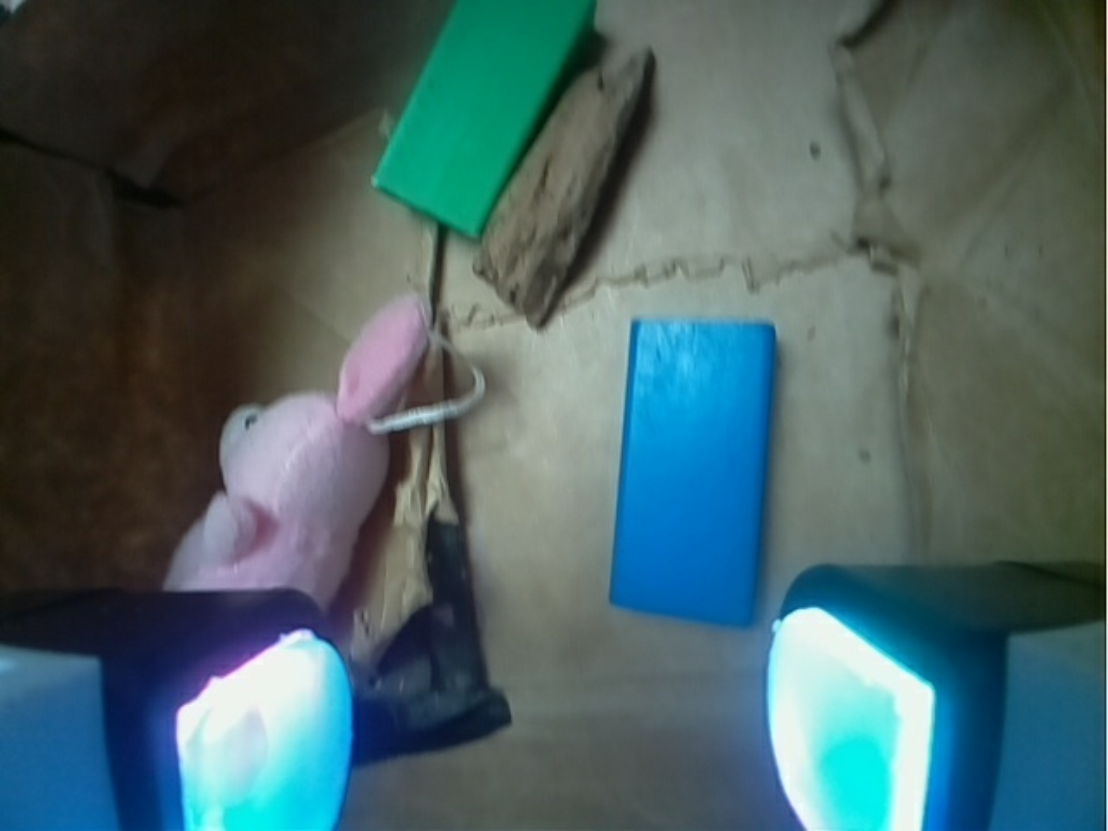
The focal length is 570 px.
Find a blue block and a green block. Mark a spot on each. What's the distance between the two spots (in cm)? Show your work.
Blue block: at (698, 399), depth ~ 11.6 cm
Green block: at (494, 70), depth ~ 12.9 cm
Difference across the image ~ 8.8 cm
Depth difference = 12.9 - 11.6 = 1.3 cm
Straight-line distance = sqrt(difference across the image**2 + depth difference**2) = sqrt(8.8**2 + 1.3**2) = 8.9 cm
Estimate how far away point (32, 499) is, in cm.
14.5
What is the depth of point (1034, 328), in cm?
10.5
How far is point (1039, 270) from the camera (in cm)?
10.5
